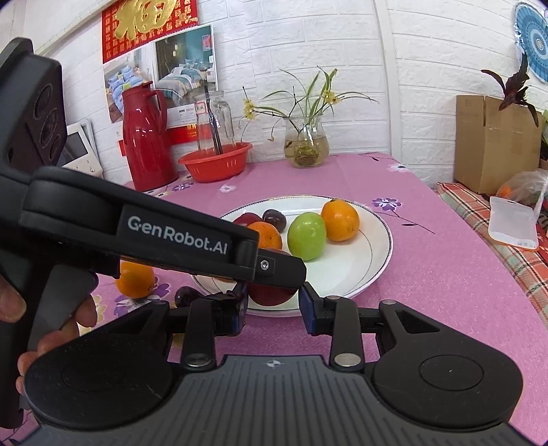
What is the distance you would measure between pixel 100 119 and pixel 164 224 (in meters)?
0.907

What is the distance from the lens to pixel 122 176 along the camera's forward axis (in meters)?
0.773

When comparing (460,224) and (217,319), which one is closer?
(217,319)

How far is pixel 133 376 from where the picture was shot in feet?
0.149

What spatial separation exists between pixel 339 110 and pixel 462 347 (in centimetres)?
65.6

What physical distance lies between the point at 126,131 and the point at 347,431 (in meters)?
0.751

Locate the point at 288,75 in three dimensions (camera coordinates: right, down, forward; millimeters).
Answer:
(33, -382, 580)

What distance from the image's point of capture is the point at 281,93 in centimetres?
60.4

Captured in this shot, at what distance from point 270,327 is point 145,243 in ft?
0.494

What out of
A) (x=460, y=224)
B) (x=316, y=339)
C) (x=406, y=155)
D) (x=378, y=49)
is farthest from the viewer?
(x=406, y=155)

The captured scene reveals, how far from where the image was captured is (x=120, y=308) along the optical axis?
222mm

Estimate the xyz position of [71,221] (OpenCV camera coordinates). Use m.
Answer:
(-0.054, -0.001, 0.052)

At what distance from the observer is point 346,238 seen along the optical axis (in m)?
0.260

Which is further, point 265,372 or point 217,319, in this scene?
point 217,319

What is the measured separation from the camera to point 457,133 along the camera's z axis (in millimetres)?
558

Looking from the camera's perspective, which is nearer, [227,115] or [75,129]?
[227,115]

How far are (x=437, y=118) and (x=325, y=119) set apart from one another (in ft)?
1.077

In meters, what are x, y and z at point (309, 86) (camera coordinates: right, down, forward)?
(0.089, -0.351, 0.587)

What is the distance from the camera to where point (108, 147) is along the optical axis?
2.382ft

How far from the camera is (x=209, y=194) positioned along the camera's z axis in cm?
51.0

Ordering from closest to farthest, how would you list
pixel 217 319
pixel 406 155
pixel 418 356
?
pixel 418 356
pixel 217 319
pixel 406 155

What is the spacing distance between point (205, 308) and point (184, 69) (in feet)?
2.307

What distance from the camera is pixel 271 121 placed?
644 millimetres
